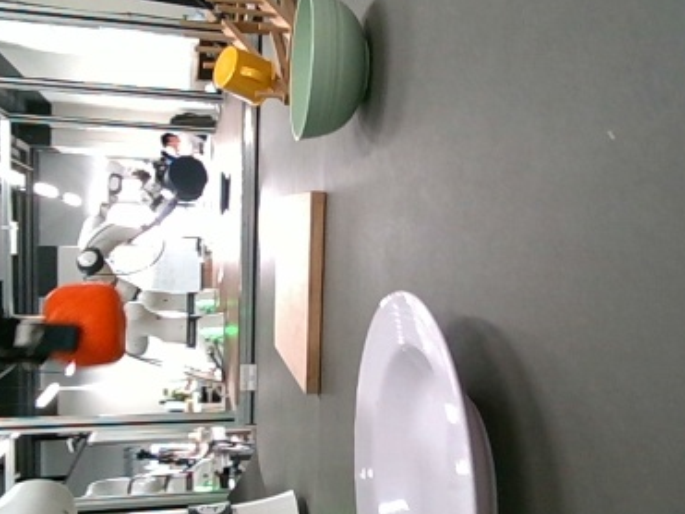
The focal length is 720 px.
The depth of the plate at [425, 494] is 42.7 cm.
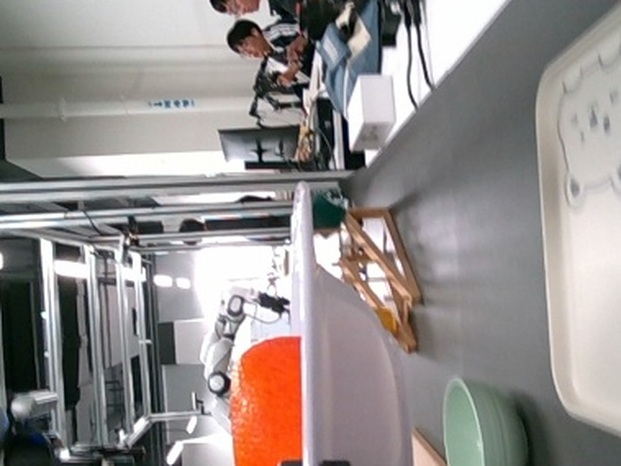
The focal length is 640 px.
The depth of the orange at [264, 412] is 20.9 cm.
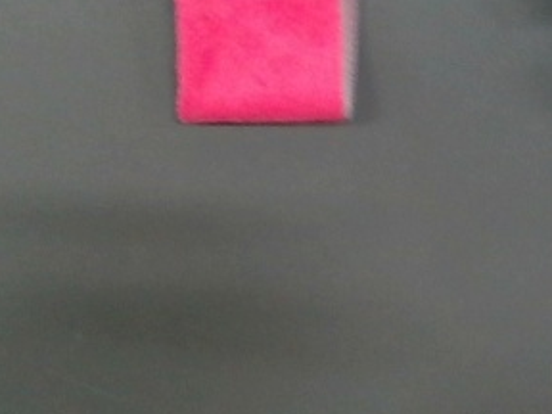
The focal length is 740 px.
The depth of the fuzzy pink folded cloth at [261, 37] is 50.6 cm.
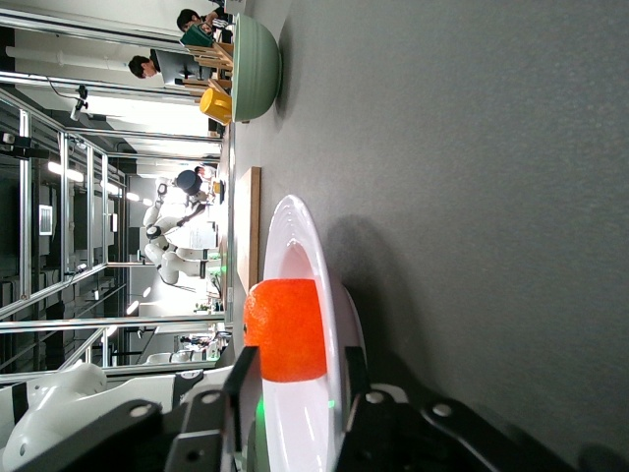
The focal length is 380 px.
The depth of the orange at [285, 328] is 19.2 cm.
